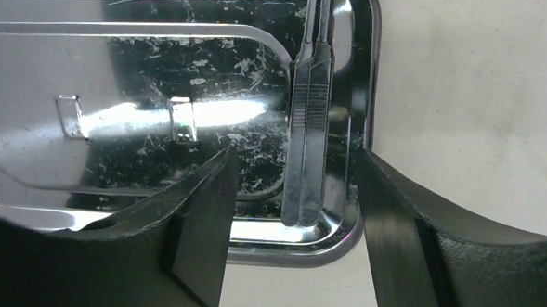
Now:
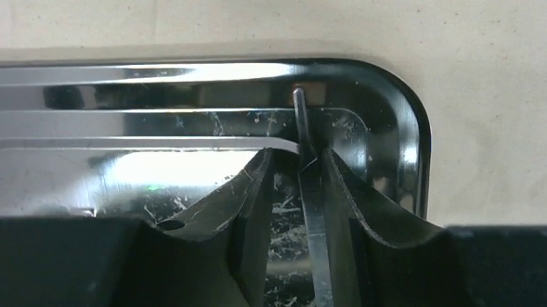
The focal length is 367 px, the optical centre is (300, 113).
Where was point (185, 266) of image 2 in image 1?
on the gripper
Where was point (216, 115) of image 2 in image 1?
[188, 3]
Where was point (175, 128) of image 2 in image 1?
[149, 15]
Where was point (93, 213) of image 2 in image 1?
[75, 99]
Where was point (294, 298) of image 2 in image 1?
[260, 179]
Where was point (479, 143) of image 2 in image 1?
[428, 33]
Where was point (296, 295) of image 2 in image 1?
[262, 177]
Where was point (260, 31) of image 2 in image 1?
out of view
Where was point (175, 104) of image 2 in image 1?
out of view
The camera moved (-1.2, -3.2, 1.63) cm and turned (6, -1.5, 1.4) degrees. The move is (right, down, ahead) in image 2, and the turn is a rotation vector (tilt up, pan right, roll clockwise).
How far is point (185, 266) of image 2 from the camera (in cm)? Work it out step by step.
Same point in image 1: it moves with the camera, so can't triangulate
Estimated depth: about 4.8 cm
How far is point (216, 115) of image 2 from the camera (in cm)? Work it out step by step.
Same point in image 1: (188, 3)
Lens distortion: small
With the camera's turn undone = (188, 3) rotated by (-6, 1.5, -1.4) degrees = (199, 47)
Shift in y = 47 - 115 = -68 px
Pixels from centre = 47 - 113 = -66 px
Depth = (focal length * move down - pixels from centre * move ahead) / shift = (367 * (-3.2) - (-66) * 1.63) / (-68) = (-1174.4 - (-107.58)) / (-68) = -1066.82 / (-68) = 15.7 cm
